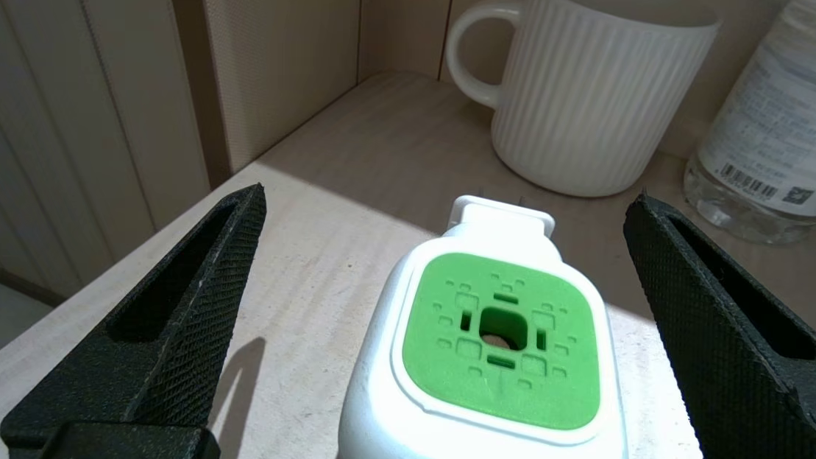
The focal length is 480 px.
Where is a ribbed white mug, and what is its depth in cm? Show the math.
Location: (583, 89)
Edges: (468, 9), (671, 119)
Size in pixels = √((671 − 468)² + (119 − 9)²) = 231 px
True size ≈ 11.4 cm
Depth = focal length × true size ÷ size in pixels = 480 × 11.4 ÷ 231 = 23.7 cm
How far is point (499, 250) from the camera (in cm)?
10.0
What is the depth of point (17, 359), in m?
0.15
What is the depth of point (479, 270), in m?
0.10
